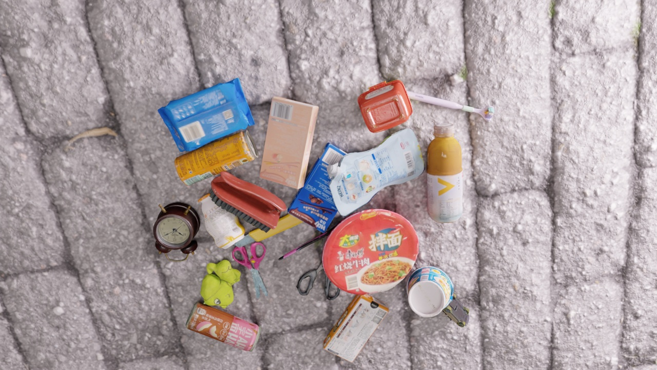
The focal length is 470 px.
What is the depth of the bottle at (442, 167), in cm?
91.0
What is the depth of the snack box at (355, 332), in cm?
102.4
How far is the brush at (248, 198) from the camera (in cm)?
89.2
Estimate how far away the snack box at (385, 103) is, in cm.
85.1
